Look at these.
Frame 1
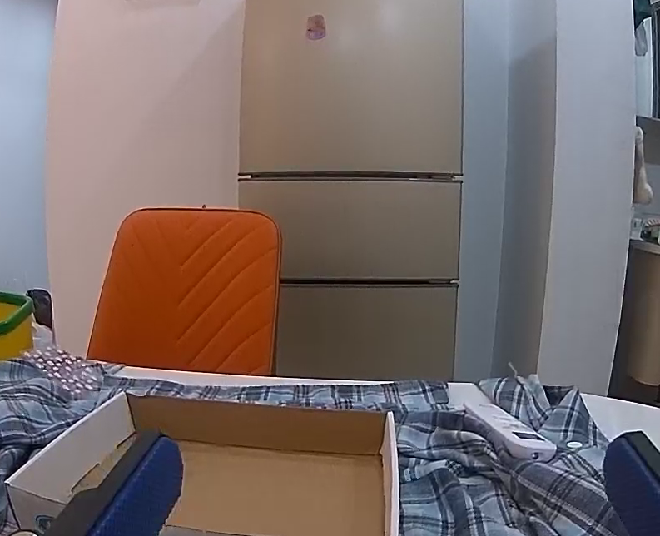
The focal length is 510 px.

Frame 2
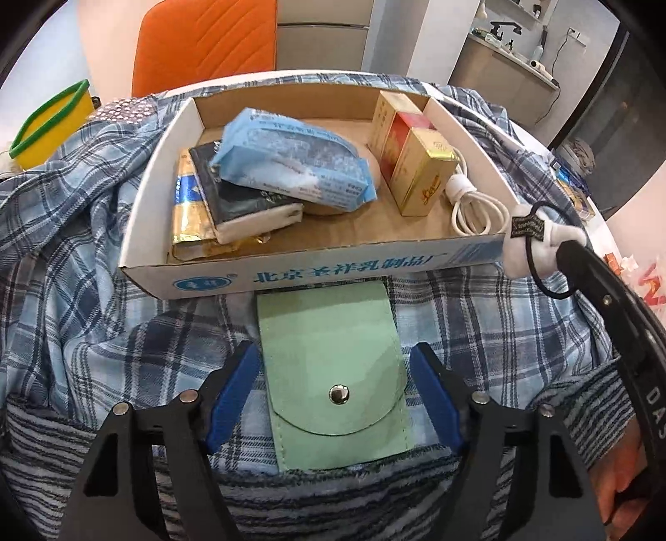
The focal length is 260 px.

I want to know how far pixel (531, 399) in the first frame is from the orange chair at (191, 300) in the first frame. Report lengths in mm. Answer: 530 mm
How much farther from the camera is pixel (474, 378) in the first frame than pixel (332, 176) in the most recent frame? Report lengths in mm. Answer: 1636 mm
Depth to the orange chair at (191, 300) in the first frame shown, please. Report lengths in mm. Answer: 786 mm
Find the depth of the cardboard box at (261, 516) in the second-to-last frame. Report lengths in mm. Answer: 319 mm
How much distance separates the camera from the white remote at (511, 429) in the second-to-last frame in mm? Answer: 383 mm
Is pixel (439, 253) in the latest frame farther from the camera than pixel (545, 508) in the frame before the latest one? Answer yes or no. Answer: No
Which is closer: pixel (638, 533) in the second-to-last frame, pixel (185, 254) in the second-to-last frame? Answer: Pixel (638, 533) in the second-to-last frame
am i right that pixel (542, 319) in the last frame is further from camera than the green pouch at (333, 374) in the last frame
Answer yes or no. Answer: Yes
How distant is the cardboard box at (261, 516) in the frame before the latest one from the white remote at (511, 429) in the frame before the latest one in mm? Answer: 209 mm
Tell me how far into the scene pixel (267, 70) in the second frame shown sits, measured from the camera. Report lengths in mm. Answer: 356 mm
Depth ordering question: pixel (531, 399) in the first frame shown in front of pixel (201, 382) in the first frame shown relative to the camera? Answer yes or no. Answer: Yes
